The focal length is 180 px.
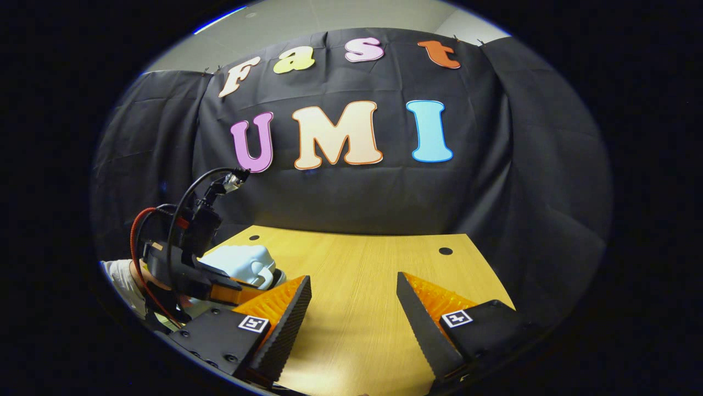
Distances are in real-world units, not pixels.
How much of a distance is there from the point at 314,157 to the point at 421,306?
28.78 inches

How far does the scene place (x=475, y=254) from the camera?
54.7 centimetres

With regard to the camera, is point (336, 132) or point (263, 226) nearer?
point (336, 132)

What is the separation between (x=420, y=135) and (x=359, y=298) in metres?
0.714

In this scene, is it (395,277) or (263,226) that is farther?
(263,226)

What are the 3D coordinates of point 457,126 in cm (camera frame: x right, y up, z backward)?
(46.9, 38.3, -61.3)

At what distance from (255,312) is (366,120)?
2.503 feet

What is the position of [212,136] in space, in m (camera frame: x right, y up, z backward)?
(-0.849, 0.457, -0.745)

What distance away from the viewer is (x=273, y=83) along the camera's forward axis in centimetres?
65.4

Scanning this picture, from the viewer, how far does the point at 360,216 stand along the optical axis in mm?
774

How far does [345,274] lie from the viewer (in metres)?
0.534

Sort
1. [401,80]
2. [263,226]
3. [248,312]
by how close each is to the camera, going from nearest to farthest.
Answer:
[248,312] → [401,80] → [263,226]

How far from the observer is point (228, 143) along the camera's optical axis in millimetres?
748

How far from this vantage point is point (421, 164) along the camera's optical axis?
680 mm

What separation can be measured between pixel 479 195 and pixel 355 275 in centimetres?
68.2

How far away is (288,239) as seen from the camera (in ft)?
2.485

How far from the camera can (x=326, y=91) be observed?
651 millimetres

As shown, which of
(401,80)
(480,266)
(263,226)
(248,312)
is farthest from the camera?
(263,226)

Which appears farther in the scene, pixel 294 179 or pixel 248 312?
pixel 294 179

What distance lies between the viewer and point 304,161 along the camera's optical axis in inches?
28.91

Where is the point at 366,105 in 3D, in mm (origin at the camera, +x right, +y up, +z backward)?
(64, 472, -652)

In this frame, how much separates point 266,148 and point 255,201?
31.3 cm

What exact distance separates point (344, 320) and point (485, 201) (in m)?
0.818
